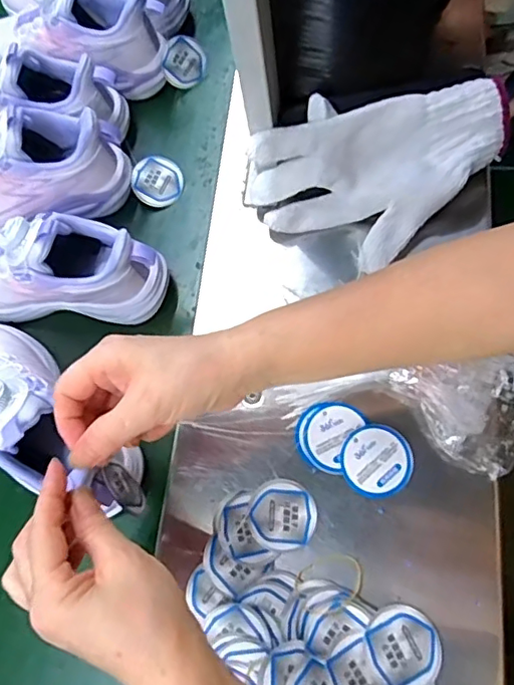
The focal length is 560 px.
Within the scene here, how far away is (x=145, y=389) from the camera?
0.32 m

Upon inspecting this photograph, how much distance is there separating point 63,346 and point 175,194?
17.9cm

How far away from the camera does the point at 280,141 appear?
43.0cm

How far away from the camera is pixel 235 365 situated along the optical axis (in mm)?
329

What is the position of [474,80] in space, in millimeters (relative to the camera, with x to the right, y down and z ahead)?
(163, -196, 416)

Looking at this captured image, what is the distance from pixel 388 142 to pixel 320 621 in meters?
0.35

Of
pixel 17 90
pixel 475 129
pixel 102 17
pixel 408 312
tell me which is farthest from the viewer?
pixel 102 17

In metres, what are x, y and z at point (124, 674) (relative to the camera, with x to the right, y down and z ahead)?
(-0.065, 0.163, 0.284)

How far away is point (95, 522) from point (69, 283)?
19.4 centimetres

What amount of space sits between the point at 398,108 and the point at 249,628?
392 millimetres

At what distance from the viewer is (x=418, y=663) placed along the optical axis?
37.0 cm

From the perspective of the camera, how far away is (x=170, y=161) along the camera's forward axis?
0.54 m

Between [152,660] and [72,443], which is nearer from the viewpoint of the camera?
[152,660]

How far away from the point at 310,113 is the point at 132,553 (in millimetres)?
334

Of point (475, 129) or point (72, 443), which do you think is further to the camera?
point (475, 129)

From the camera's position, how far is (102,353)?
33.0 cm

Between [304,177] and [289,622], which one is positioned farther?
[304,177]

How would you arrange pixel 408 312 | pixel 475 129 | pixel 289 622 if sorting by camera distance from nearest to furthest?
pixel 408 312
pixel 289 622
pixel 475 129

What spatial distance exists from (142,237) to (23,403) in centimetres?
21.3

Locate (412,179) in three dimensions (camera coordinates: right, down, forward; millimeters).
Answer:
(125, -132, 452)

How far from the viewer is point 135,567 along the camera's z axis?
0.977ft

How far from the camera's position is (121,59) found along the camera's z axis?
0.54 meters

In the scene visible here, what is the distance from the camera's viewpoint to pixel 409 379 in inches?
16.25
